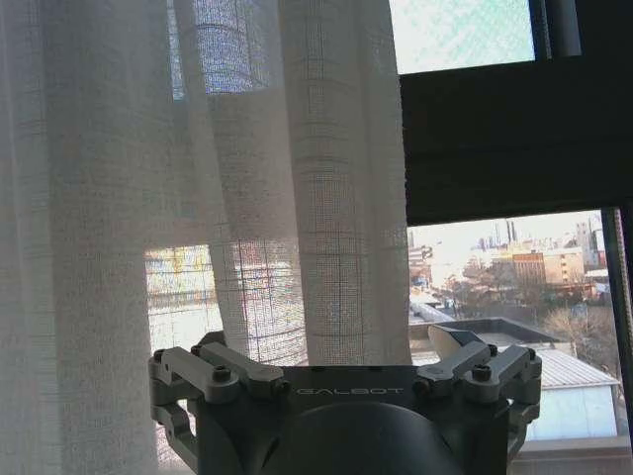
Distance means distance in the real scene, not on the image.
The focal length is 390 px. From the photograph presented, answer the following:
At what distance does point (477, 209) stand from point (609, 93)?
0.147m

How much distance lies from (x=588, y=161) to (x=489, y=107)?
9.7cm

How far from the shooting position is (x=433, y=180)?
1.111 ft

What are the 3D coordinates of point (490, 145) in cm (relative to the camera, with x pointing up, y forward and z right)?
(8.2, 33.4, 14.7)

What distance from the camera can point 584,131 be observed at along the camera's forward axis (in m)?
0.332

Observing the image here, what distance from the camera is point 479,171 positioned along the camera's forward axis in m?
0.337

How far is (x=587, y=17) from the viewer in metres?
0.332

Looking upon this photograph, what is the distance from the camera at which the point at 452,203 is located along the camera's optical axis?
1.116ft

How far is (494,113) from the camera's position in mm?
333

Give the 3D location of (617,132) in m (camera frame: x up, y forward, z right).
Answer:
(0.094, 0.330, 0.254)

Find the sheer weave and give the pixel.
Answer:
(198, 198)

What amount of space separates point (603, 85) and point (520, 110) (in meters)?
0.073

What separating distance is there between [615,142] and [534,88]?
0.082m

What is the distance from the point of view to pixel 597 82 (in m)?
0.331

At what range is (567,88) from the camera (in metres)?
0.332
